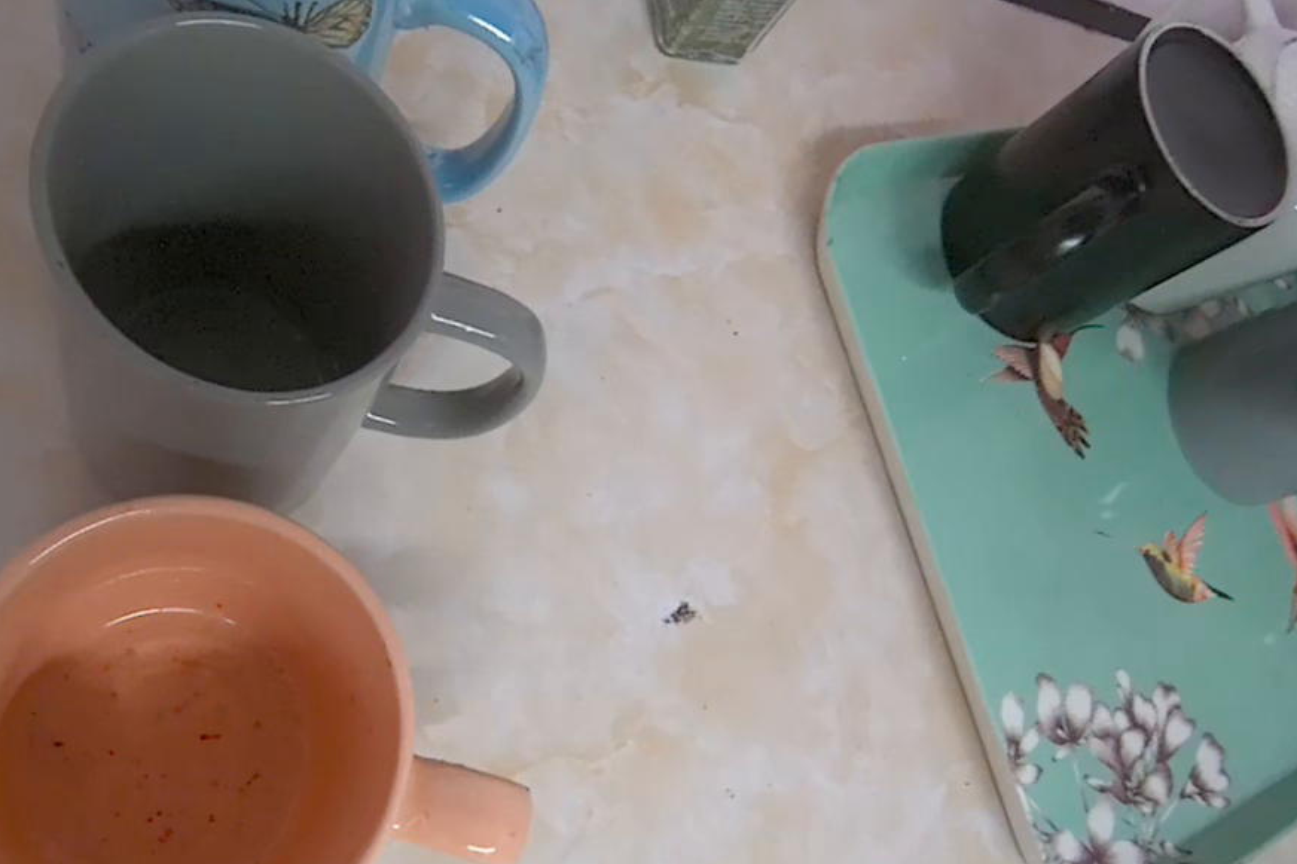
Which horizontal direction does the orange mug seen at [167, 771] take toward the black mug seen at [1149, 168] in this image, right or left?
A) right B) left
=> A) right
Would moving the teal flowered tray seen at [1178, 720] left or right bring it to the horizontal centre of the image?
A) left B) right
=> A) left
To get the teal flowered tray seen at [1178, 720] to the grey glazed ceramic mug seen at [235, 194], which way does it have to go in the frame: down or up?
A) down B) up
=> B) up
